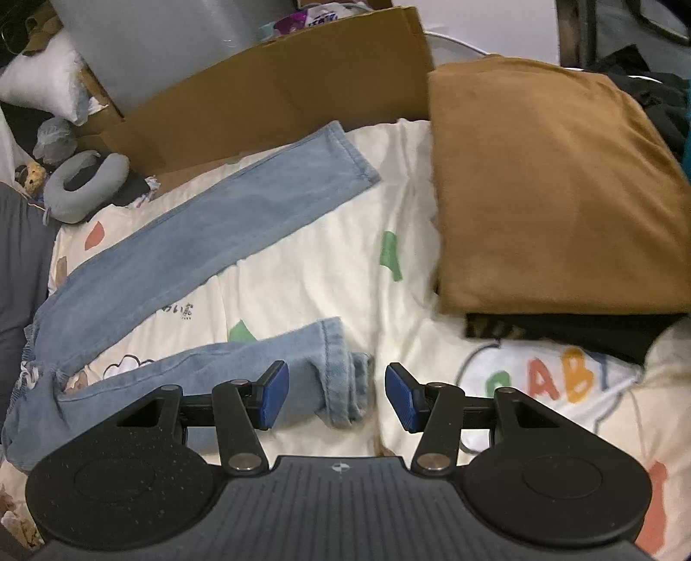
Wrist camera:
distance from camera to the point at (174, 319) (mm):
398
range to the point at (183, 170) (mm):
759
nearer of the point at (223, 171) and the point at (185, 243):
point at (185, 243)
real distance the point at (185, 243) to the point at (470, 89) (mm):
467
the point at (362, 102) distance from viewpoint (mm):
478
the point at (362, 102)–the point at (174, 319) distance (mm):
450
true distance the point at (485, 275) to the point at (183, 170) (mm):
827
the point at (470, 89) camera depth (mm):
260
